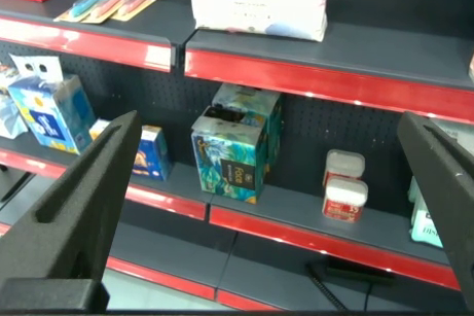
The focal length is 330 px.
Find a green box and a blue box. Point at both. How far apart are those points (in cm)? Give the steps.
Green box: pixel (229, 146), depth: about 63.4 cm
Blue box: pixel (53, 105), depth: about 72.7 cm
Difference across the image: about 40.0 cm
Depth difference = 72.7 - 63.4 = 9.3 cm
Distance = sqrt(difference across the image^2 + depth difference^2) = sqrt(40.0^2 + 9.3^2) = 41.1 cm
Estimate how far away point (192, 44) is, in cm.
47.9
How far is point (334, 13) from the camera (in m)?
0.556
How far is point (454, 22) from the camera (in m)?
0.532
